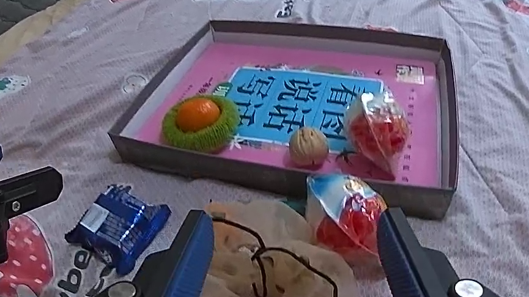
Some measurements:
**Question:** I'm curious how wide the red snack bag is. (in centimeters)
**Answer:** 4.6 cm.

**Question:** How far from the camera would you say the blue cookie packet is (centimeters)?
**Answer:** 24.7 cm.

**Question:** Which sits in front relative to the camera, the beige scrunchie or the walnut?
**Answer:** The beige scrunchie.

